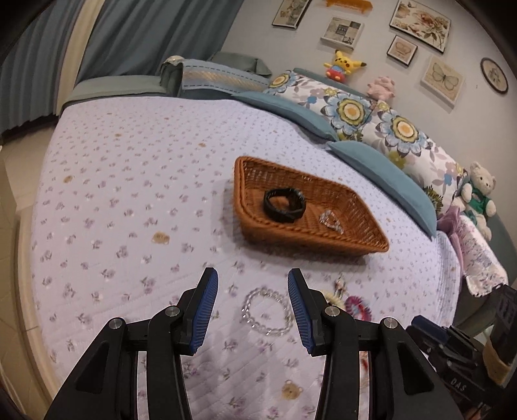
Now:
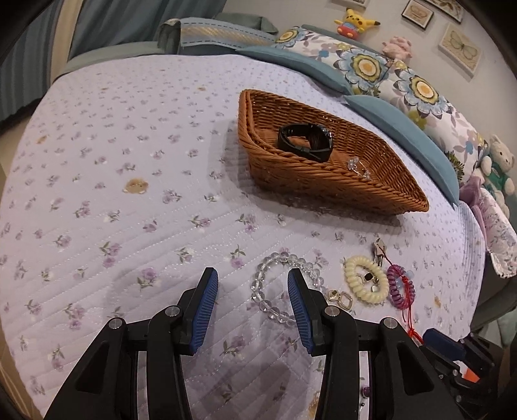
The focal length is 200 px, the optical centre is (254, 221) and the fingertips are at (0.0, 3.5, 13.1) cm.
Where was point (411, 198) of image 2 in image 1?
[369, 244]
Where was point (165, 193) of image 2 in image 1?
[183, 244]
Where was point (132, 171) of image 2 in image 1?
[156, 225]
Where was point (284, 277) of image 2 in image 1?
[264, 303]
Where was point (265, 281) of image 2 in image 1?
[251, 306]
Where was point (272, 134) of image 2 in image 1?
[259, 194]
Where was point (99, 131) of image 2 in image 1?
[122, 184]
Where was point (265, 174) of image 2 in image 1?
[252, 233]
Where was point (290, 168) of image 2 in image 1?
[268, 232]
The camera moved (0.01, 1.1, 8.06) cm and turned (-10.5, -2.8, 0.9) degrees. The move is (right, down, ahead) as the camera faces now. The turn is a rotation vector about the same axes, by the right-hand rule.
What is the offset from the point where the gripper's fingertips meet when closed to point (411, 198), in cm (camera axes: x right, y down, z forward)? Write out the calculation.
Same point in image 1: (369, 244)
Lens distortion: too large to triangulate
Estimated depth ≈ 19.5 cm
Right of the camera ≈ 20.0 cm
Down from the camera ≈ -2.8 cm
From the fingertips = (right, down, depth) - fingertips = (20.0, -2.8, 19.5) - (0.0, 3.5, 13.1) = (20.0, -6.3, 6.4) cm
Is that point where the fingertips would close? no
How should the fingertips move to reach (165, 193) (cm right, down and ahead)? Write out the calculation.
Same point in image 1: (183, 244)
Lens distortion: too large to triangulate
Estimated depth ≈ 15.9 cm
Right of the camera ≈ -7.6 cm
Down from the camera ≈ -2.4 cm
From the fingertips = (right, down, depth) - fingertips = (-7.6, -2.4, 15.9) - (0.0, 3.5, 13.1) = (-7.6, -5.9, 2.8) cm
Is that point where the fingertips would close? no
